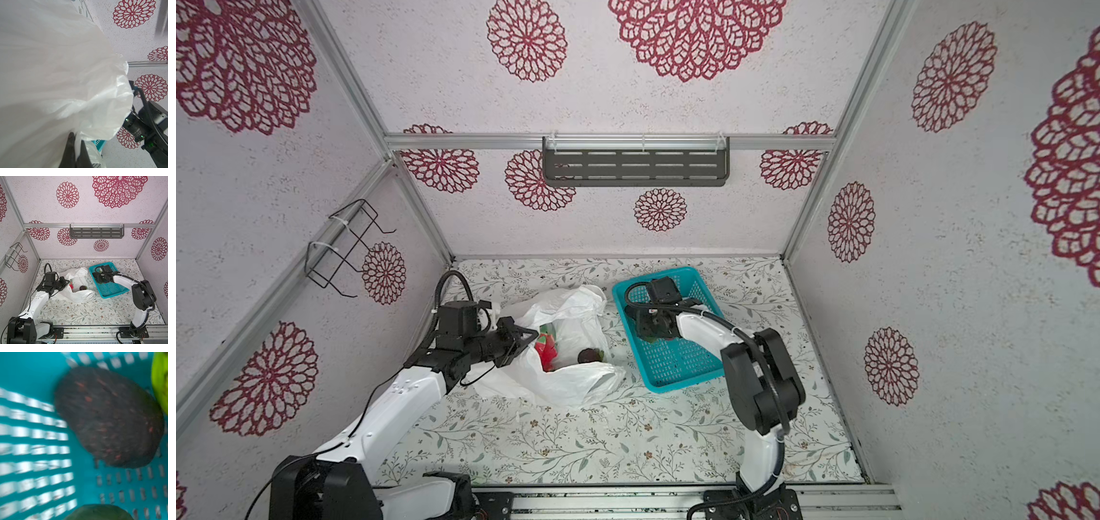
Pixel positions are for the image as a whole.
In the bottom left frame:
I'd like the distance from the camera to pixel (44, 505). Looks like 4.6 inches.
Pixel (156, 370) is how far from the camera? Looks like 4.1 inches.
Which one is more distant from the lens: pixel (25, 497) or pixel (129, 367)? Probably pixel (129, 367).
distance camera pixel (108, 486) It's 5.9 inches away.
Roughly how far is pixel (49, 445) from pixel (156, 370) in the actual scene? roughly 3.3 inches
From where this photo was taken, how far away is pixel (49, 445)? Pixel (49, 445) sits about 5.2 inches away.
